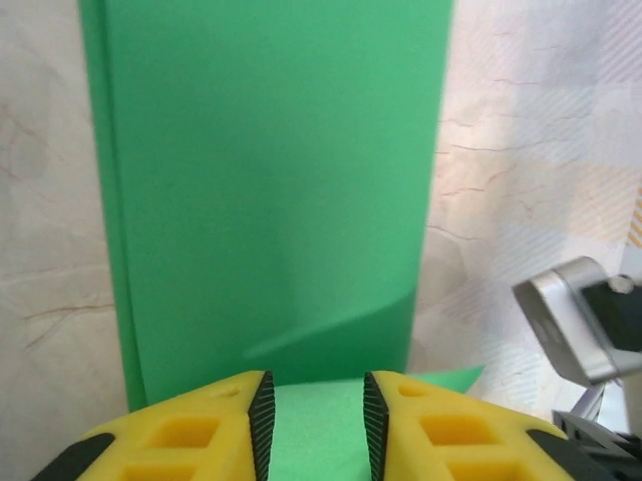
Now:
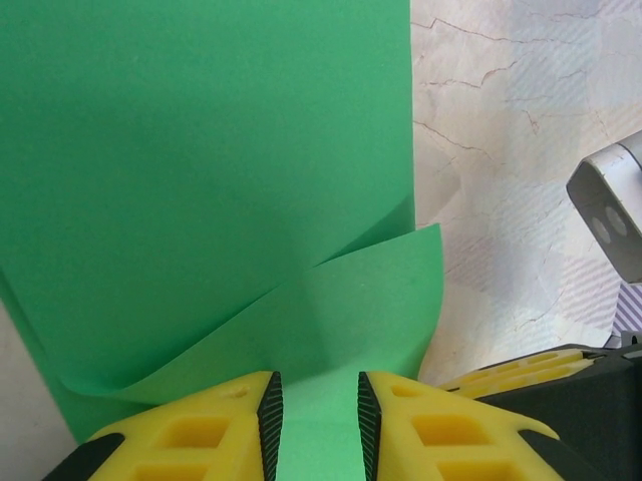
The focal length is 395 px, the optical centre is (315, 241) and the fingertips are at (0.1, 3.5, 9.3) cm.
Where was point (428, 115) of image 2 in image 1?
[441, 219]
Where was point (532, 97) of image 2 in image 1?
[528, 189]
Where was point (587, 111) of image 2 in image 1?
[578, 191]
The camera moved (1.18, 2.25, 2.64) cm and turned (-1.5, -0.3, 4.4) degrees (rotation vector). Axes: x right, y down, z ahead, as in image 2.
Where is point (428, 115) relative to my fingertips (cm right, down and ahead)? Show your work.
Match in image 1: (441, 219)
Lens distortion: small
With the camera's turn undone = (441, 219) rotated by (1.5, 0.3, -4.4) degrees = (441, 199)
Parallax in y = 199 − 115 = 84 px
Pixels from centre = 199 − 241 = -42 px
Depth = (focal length × move down − pixels from centre × move ahead) / parallax = (395 × 2.25 − (-42) × 2.64) / 84 = (888.75 − (-110.88)) / 84 = 999.63 / 84 = 11.9 cm
Right of the camera = (x − centre x) × depth / focal length = (428 − 315) × 11.9 / 395 = 3.4 cm
Down from the camera = (y − centre y) × depth / focal length = (115 − 241) × 11.9 / 395 = -3.8 cm
From the fingertips = (right, down, depth) − fingertips = (3.4, -3.8, 11.9) − (0.1, 3.5, 9.3) = (3.3, -7.3, 2.6) cm
Between the fingers? no
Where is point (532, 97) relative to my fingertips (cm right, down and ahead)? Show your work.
Match in image 1: (528, 189)
Lens distortion: small
With the camera's turn undone = (528, 189) rotated by (1.5, 0.3, -4.4) degrees = (527, 162)
Parallax in y = 162 − 97 = 65 px
Pixels from centre = 162 − 241 = -79 px
Depth = (focal length × move down − pixels from centre × move ahead) / parallax = (395 × 2.25 − (-79) × 2.64) / 65 = (888.75 − (-208.56)) / 65 = 1097.31 / 65 = 16.9 cm
Right of the camera ≈ 9.4 cm
Down from the camera ≈ -6.3 cm
From the fingertips = (right, down, depth) − fingertips = (9.4, -6.3, 16.9) − (0.1, 3.5, 9.3) = (9.3, -9.8, 7.6) cm
Between the fingers? no
